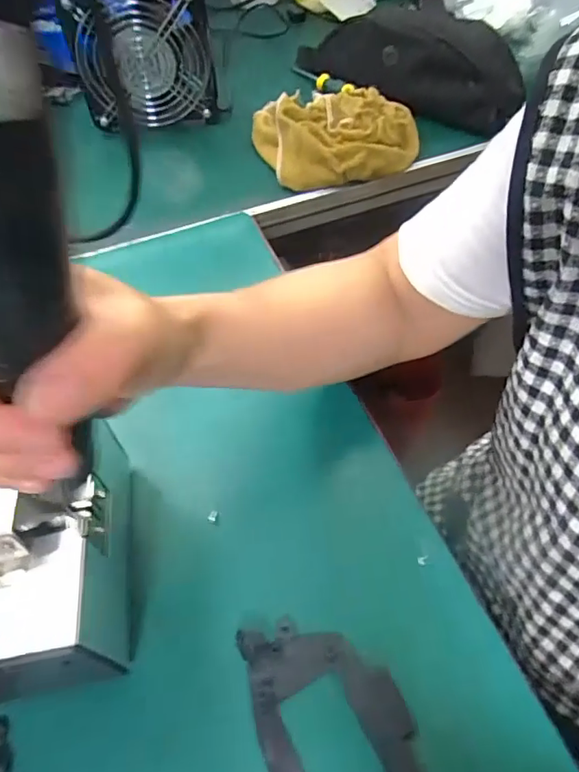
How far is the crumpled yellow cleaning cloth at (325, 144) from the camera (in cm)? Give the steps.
Opposite edges: (254, 150), (417, 126)
True size ~ 17.5 cm
Apparent size = sqrt((417 - 254)**2 + (150 - 126)**2) = 165 px
Focal length ~ 520 px
Distance from the camera = focal length * true size / apparent size = 520 * 17.5 / 165 = 55.2 cm
